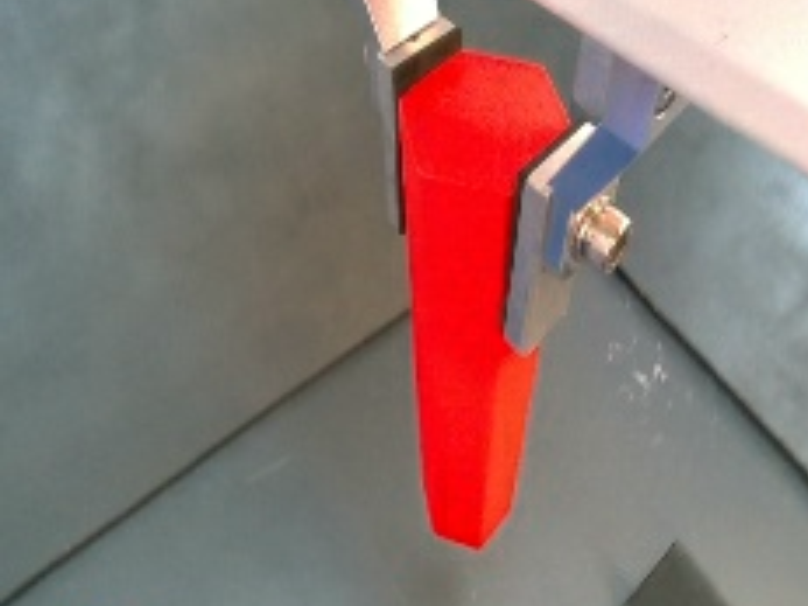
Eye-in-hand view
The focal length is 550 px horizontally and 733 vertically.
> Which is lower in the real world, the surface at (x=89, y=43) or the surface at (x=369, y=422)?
surface at (x=369, y=422)
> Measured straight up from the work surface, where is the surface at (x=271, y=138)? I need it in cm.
9.4
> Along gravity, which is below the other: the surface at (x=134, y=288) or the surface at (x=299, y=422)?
surface at (x=299, y=422)
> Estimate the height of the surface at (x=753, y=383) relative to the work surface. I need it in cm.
1.7
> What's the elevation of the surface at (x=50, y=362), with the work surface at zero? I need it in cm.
6.5
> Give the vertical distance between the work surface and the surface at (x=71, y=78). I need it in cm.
13.6
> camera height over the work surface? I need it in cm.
31.9
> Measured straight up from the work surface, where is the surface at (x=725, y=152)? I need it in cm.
7.5
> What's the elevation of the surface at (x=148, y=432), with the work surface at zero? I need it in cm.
2.7
